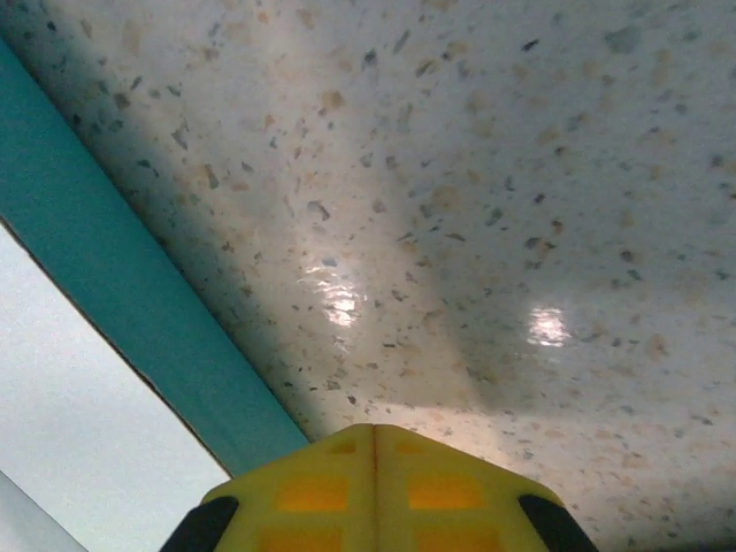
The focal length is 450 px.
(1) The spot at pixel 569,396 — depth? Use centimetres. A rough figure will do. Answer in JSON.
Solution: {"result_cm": 9}
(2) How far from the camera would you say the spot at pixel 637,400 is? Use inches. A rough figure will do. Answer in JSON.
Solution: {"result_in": 3}
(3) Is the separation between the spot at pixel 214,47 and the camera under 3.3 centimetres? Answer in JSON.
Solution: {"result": false}
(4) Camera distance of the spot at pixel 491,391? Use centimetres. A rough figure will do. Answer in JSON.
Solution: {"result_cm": 9}
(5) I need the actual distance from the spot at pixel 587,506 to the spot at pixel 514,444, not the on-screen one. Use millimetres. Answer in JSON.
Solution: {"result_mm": 25}
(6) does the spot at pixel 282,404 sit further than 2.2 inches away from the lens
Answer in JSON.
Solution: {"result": true}
